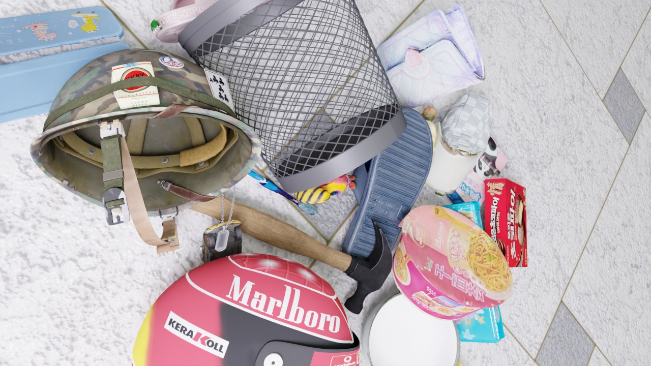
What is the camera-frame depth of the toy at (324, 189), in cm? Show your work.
Edge pixels: (296, 199), (355, 178)
True size parallel to the image plane ≈ 8.9 cm
Size in pixels = sqrt((355 - 296)^2 + (199 - 178)^2) = 63 px
Focal length ≈ 470 px
Depth = focal length * true size / size in pixels = 470 * 8.9 / 63 = 66.4 cm
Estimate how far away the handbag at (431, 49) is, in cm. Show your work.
Edge pixels: (386, 75), (476, 41)
True size parallel to the image plane ≈ 15.6 cm
Size in pixels = sqrt((476 - 386)^2 + (75 - 41)^2) = 96 px
Depth = focal length * true size / size in pixels = 470 * 15.6 / 96 = 76.4 cm
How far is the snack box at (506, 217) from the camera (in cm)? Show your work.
Edge pixels: (507, 178), (509, 266)
True size parallel to the image plane ≈ 16.1 cm
Size in pixels = sqrt((509 - 507)^2 + (266 - 178)^2) = 88 px
Depth = focal length * true size / size in pixels = 470 * 16.1 / 88 = 86.0 cm
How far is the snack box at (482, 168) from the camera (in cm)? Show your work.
Edge pixels: (496, 142), (451, 202)
True size parallel to the image plane ≈ 14.0 cm
Size in pixels = sqrt((496 - 451)^2 + (202 - 142)^2) = 75 px
Depth = focal length * true size / size in pixels = 470 * 14.0 / 75 = 87.7 cm
